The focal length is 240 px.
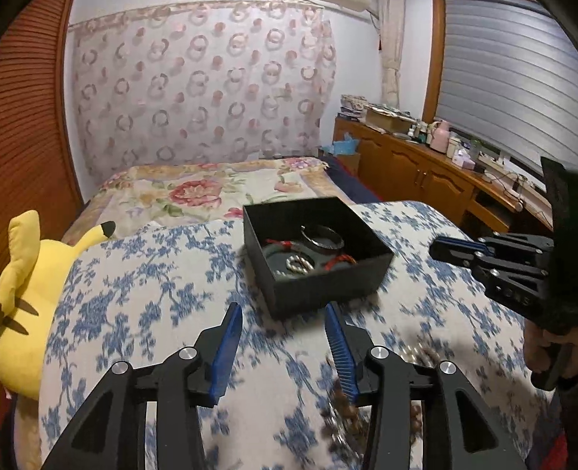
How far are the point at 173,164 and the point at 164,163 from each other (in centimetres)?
8.1

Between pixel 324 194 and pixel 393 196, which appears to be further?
pixel 393 196

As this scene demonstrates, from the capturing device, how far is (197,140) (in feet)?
5.930

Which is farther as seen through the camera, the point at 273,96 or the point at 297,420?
the point at 273,96

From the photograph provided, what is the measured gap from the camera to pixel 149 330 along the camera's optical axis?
18.6 centimetres

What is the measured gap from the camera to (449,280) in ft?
0.913

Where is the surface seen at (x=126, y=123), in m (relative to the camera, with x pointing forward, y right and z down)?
(1.452, -1.322, -0.942)

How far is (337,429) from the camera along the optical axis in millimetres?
123

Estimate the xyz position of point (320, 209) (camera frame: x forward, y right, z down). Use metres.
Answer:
(0.311, 0.042, -0.034)

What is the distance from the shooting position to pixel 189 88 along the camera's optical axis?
5.004 feet

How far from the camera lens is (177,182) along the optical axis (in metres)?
1.124

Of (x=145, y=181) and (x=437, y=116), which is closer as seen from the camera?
(x=145, y=181)

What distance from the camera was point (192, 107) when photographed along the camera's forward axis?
1.628 metres

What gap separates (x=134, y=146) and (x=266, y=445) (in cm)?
215.6

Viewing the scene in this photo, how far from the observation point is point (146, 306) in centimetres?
20.8

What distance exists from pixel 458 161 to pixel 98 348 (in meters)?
1.702

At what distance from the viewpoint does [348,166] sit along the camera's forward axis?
187.9 cm

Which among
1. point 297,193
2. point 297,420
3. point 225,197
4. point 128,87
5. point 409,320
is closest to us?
point 297,420

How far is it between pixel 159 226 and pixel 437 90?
217.1 cm

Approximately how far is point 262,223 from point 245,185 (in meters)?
0.884

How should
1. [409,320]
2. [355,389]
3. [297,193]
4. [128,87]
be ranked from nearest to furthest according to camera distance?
1. [355,389]
2. [409,320]
3. [297,193]
4. [128,87]

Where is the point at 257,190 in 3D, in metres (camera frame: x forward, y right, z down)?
(1.097, -0.148, -0.211)

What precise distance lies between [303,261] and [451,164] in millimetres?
1397
